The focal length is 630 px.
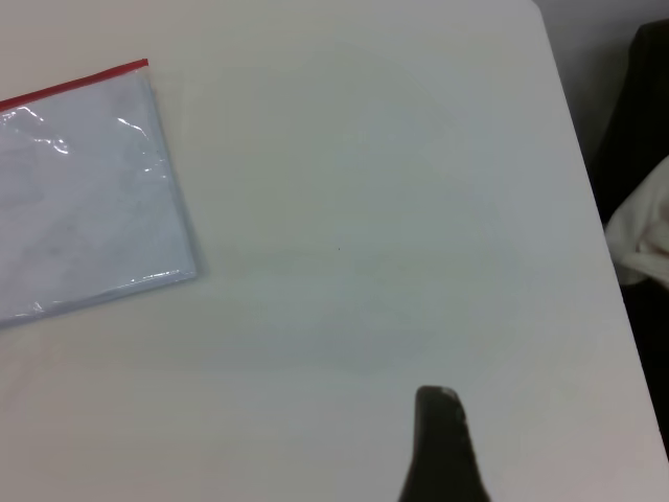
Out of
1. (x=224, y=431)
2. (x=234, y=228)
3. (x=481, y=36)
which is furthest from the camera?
(x=481, y=36)

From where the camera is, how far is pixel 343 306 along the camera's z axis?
51.4cm

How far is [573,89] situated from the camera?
88.6cm

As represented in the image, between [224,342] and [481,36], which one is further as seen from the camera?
[481,36]

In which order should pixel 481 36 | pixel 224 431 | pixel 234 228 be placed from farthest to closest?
pixel 481 36 > pixel 234 228 > pixel 224 431

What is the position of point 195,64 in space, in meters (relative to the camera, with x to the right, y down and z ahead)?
(-0.133, -0.192, 0.638)

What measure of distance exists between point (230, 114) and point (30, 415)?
0.31m

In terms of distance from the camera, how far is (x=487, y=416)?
1.560 ft

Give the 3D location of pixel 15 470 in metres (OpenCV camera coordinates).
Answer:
(-0.214, 0.146, 0.438)

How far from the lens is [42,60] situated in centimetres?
62.7

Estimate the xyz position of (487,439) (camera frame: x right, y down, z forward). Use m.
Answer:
(0.116, 0.134, 0.467)

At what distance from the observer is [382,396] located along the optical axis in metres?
0.48

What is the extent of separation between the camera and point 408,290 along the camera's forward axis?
0.53 m

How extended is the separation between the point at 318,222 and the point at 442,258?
0.366 ft

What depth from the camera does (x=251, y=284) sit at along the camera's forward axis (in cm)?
51.9

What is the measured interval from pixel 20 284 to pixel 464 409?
1.174 ft

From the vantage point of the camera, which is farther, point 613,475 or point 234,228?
point 234,228

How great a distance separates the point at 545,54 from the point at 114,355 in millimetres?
521

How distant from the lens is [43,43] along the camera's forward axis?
63.8cm

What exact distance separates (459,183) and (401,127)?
8.2 cm

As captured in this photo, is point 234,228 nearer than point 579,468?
No

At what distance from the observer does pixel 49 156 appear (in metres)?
0.57

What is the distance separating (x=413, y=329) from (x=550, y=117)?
276 millimetres
